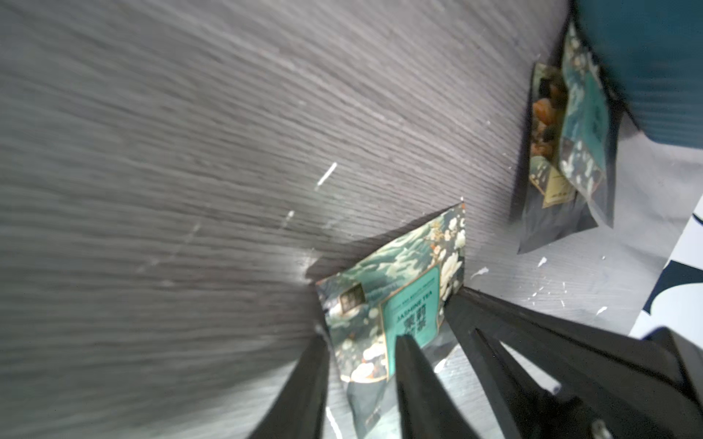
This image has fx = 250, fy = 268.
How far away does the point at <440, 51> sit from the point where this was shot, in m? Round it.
0.09

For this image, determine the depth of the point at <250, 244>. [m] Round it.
0.07

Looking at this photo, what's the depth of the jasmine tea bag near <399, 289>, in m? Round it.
0.10

